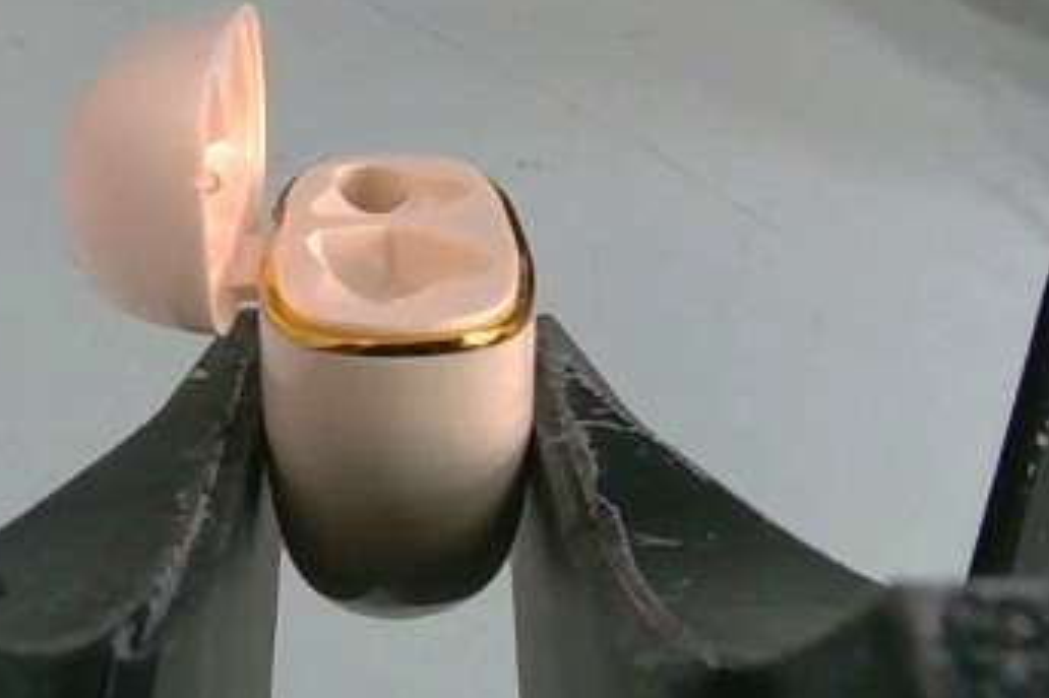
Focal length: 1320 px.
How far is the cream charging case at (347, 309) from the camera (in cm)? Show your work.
Actual size ≈ 4.9 cm
Endpoints: (150, 38), (510, 533)
Size in the image = √((510 - 150)² + (533 - 38)²) = 612 px
Distance = focal length × actual size / size in the image = 1320 × 4.9 / 612 = 10.6 cm
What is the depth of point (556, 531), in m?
0.09
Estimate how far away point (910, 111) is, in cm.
49.2
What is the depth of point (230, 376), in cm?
12.2
